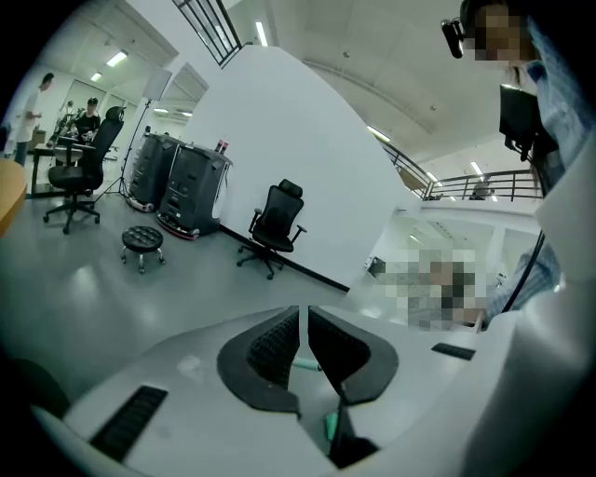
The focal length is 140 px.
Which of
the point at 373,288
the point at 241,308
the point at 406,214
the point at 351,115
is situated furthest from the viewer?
the point at 406,214

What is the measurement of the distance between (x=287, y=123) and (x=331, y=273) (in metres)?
2.429

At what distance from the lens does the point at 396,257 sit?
16.677 ft

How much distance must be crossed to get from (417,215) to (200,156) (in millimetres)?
5196

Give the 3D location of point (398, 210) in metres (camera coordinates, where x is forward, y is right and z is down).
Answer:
(4.423, 3.535, -1.013)

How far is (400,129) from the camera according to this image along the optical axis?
436.5cm

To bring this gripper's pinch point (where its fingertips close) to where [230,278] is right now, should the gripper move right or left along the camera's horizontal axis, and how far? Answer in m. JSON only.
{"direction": "left", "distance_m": 0.702}

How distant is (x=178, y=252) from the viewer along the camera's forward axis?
3.820 feet

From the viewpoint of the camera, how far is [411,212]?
3.585 meters

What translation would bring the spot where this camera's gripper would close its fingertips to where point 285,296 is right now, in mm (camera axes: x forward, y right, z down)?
(1359, -167, 590)

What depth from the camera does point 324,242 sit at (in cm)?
213.6

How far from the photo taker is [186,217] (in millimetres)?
1349

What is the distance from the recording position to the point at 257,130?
173.9 centimetres

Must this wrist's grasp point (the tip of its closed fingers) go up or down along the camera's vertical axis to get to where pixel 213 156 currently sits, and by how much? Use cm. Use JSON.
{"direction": "up", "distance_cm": 97.5}

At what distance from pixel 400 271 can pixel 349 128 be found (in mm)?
5955

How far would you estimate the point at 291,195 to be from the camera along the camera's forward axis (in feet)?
6.299

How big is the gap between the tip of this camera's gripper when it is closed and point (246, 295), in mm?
1281

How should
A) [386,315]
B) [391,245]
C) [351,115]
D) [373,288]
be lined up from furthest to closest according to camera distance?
[391,245] → [373,288] → [386,315] → [351,115]

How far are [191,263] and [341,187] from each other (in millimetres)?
2094

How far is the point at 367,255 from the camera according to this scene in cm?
219.5

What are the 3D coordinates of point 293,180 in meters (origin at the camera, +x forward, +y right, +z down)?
(1.934, -0.089, -0.834)

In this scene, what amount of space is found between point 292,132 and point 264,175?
767mm

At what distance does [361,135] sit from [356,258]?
1966 mm

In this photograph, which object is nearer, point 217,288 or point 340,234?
point 217,288

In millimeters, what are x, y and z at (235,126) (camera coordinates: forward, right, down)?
(1709, -995, -1722)

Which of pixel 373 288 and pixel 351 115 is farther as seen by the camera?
pixel 373 288
